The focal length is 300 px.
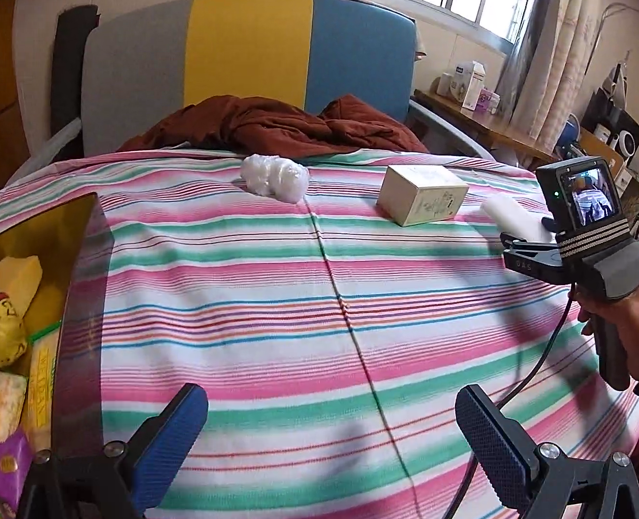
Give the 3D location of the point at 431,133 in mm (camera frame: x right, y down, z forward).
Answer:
(513, -608, 1243)

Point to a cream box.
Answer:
[422, 194]

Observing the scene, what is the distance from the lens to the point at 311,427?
0.142 m

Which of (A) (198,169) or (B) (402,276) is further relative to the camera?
(A) (198,169)

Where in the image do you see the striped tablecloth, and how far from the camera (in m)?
(332, 298), 0.217 m

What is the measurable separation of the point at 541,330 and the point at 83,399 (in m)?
0.365

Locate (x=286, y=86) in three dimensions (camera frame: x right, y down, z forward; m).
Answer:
(-0.106, -0.542, 0.812)

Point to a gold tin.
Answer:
(75, 269)

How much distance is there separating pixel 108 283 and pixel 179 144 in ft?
0.907

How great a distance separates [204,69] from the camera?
0.715 m

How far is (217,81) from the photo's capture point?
75.0 cm

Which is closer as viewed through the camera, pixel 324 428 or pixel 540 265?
pixel 324 428

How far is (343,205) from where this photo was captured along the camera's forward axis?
32.0 cm

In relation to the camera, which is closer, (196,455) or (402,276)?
(196,455)

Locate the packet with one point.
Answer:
(511, 214)

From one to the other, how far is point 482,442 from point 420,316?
14.6 centimetres

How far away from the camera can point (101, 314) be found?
6.77 inches

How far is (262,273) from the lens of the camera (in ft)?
0.741

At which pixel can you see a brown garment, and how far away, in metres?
(274,123), 0.367 metres

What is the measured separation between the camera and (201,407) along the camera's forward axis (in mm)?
99

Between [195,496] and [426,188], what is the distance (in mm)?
315

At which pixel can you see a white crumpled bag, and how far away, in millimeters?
(277, 180), 296 millimeters

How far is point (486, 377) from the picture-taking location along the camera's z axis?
0.590ft
